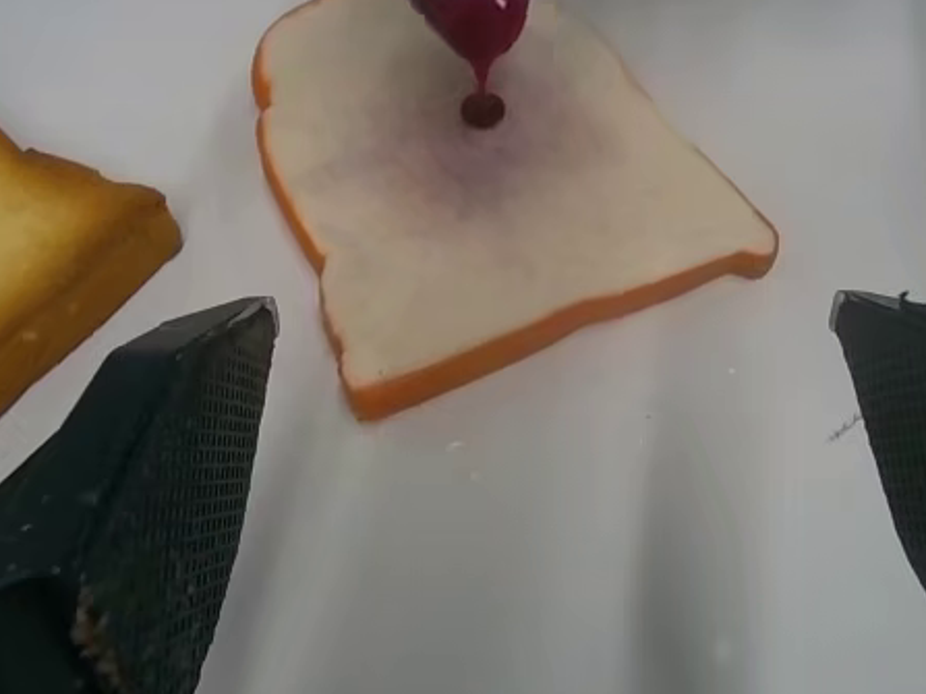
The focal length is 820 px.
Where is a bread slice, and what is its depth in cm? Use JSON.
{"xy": [460, 245], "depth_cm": 19.6}
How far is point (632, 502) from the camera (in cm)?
16.6
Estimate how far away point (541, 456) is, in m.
0.172
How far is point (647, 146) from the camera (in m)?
0.217
